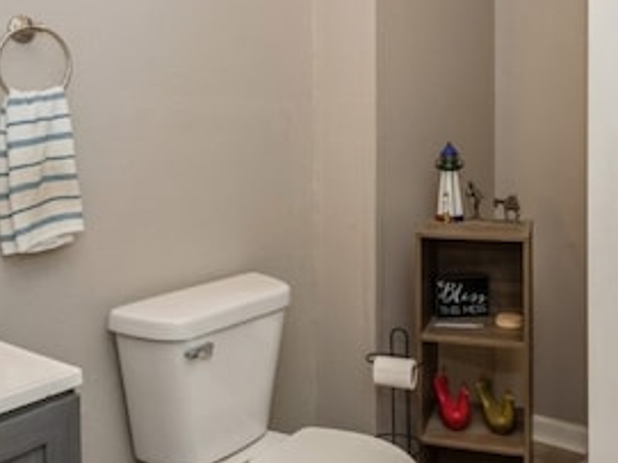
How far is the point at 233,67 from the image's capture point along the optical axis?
6.77 feet

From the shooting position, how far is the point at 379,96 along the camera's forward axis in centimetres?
219

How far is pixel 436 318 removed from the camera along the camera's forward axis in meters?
2.33

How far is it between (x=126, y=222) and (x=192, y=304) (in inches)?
10.2

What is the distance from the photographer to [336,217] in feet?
7.58

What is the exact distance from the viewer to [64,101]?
1641 mm

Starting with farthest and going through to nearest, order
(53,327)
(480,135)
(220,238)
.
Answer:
(480,135), (220,238), (53,327)

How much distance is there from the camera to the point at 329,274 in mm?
2352

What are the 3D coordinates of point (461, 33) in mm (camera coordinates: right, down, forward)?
(557, -723, 2585)

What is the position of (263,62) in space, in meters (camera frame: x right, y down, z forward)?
(-0.13, -0.50, 2.15)

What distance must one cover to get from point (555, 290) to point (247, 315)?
1.44 meters

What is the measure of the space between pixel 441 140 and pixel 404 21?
457 millimetres

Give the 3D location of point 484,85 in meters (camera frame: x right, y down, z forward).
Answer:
(0.68, -0.57, 2.76)

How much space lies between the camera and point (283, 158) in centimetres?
226

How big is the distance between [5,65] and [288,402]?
131 centimetres

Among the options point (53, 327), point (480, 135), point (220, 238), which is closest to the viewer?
point (53, 327)

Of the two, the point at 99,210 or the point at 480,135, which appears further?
the point at 480,135

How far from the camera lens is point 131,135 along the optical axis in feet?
6.01

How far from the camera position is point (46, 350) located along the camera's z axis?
5.70 feet

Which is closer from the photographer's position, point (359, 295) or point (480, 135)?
point (359, 295)

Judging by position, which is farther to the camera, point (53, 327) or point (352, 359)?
point (352, 359)

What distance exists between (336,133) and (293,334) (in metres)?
0.64

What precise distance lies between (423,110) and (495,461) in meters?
1.22
